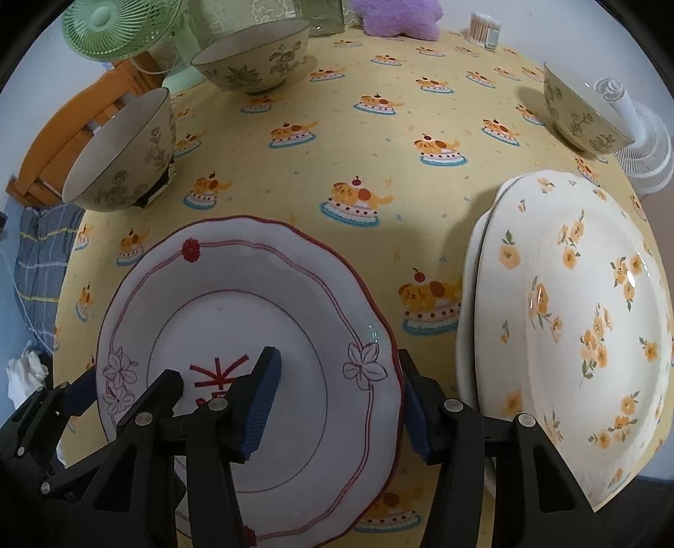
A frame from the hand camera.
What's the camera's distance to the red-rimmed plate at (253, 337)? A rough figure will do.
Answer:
5 inches
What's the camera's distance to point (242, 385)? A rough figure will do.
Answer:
3 inches
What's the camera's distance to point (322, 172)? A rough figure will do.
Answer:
6 inches
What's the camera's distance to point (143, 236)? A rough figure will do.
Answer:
7 inches
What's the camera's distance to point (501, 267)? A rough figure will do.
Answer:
4 inches
